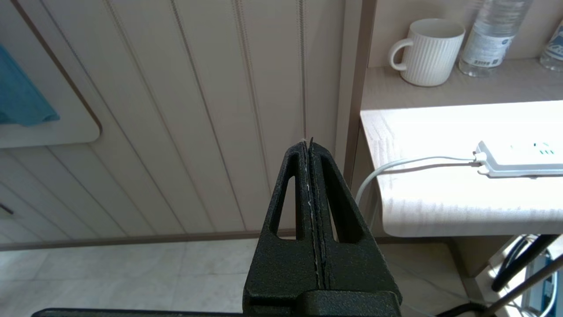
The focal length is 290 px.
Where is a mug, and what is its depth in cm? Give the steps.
Pixel: (431, 44)
Endpoints: (412, 83), (435, 18)
Size in pixels = sqrt((435 - 412)^2 + (83 - 18)^2) = 69 px
Real size ≈ 13.2 cm
Distance from the camera = focal length * real size / size in pixels = 290 * 13.2 / 69 = 55.5 cm
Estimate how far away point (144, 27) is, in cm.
63.2
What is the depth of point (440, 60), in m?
0.551
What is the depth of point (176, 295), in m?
1.134
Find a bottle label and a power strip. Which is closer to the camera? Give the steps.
Bottle label: at (485, 49), depth ≈ 56.4 cm
Power strip: at (517, 159), depth ≈ 41.0 cm
Comparison: 41.0 < 56.4
Closer: power strip
